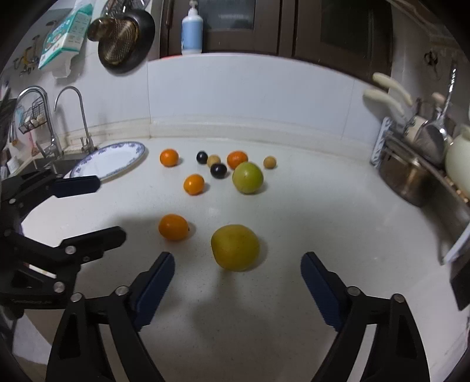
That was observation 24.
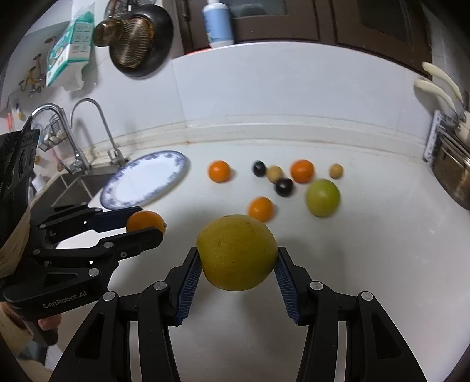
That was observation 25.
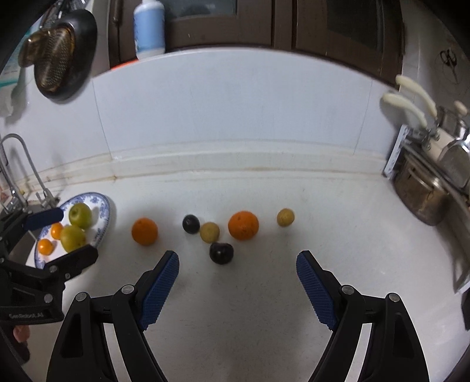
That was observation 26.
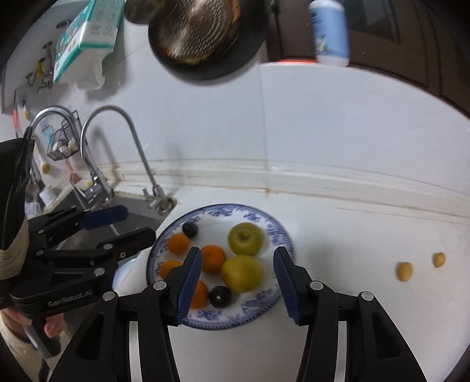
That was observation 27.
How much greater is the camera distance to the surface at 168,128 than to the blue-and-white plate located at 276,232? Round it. By about 0.10m.
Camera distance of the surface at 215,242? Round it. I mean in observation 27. The surface at 215,242 sits about 0.28m away.
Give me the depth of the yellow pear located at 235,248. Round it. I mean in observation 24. The depth is 0.16m.
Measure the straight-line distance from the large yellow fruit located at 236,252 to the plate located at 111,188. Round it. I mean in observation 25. My estimate is 0.41m.
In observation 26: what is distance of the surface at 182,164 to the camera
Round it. Looks like 0.36m.
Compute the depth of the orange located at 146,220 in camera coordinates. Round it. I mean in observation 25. Roughly 0.14m.
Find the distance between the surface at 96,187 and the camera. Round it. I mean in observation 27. 0.43m or so.
